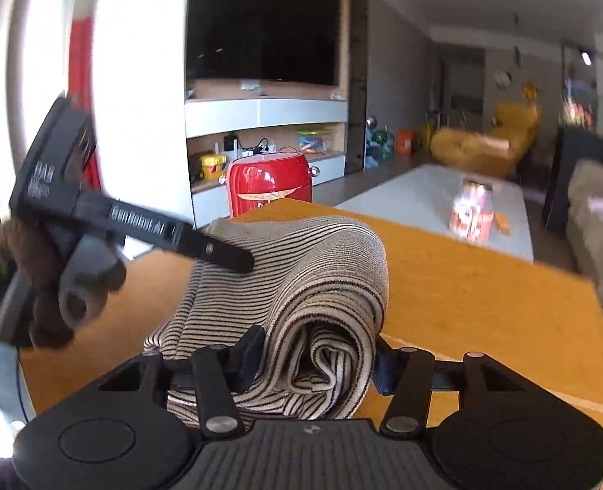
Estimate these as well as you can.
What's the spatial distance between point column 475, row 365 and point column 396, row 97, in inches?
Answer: Roughly 184.5 inches
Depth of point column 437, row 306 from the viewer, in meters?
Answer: Roughly 0.293 meters
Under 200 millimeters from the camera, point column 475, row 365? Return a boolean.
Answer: True
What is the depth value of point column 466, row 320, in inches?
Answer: Roughly 10.6 inches
